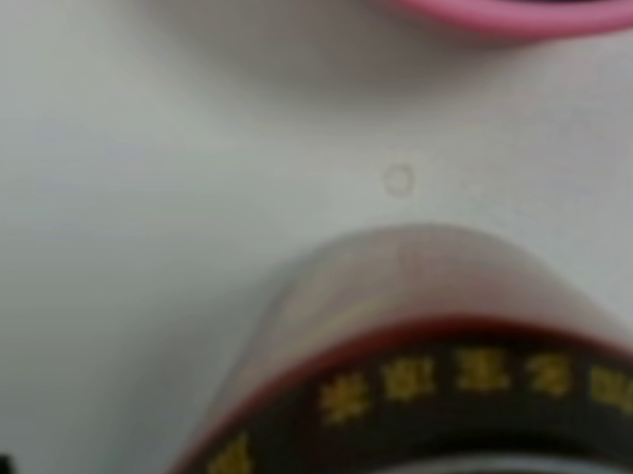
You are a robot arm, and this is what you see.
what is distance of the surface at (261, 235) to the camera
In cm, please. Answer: 18.8 centimetres
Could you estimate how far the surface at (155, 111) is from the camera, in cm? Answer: 18.6 centimetres
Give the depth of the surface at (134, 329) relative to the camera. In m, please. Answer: 0.190 metres
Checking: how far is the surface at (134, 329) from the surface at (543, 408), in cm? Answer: 12.2 centimetres
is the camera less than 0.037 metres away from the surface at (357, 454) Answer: no
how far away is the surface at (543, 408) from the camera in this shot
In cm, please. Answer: 7.9 centimetres
